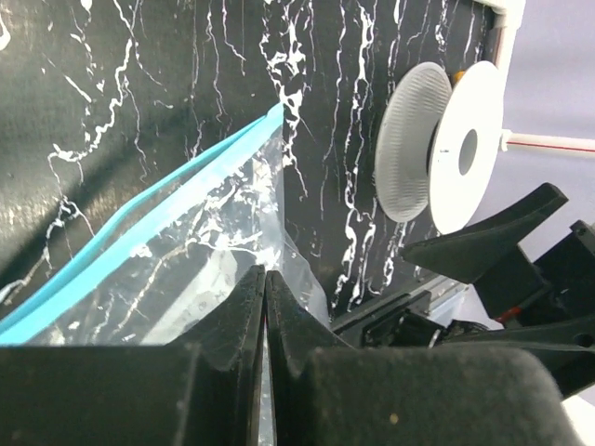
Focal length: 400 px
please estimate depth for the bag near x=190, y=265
0.30 meters.

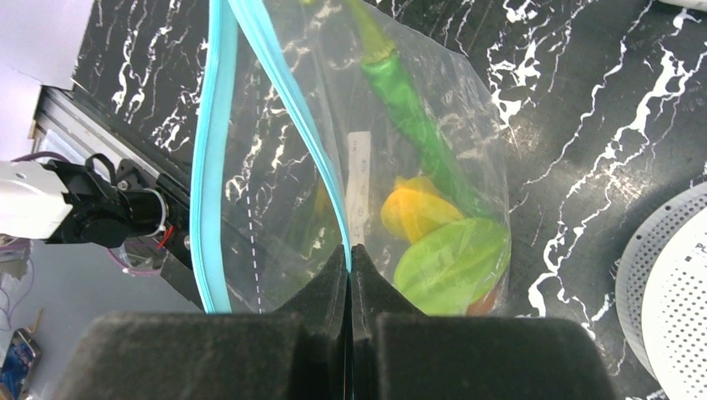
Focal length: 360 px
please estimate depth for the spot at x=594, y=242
0.30 meters.

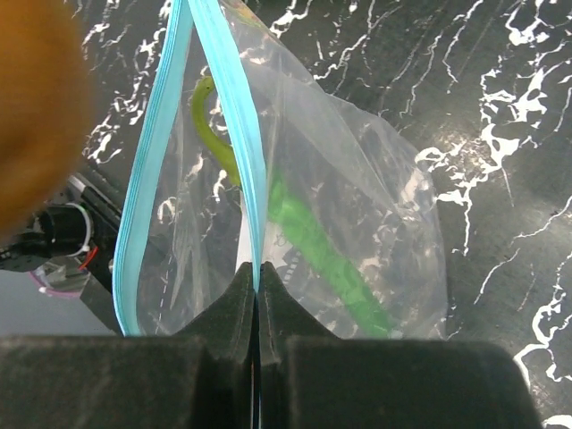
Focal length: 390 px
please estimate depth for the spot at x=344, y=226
0.37 meters.

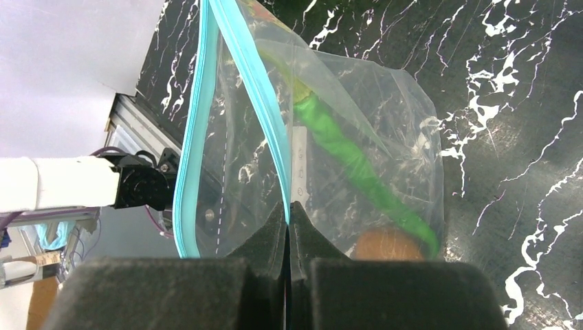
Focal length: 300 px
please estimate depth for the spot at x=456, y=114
0.31 meters.

